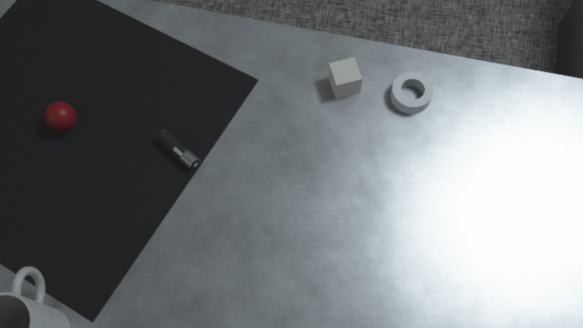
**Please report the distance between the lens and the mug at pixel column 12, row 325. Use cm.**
67.0 cm

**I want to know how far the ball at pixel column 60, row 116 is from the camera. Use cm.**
75.5 cm

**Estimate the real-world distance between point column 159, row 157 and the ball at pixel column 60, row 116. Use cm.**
13.7 cm

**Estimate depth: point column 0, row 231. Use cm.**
73.4 cm

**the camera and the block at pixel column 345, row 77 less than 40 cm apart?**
nope

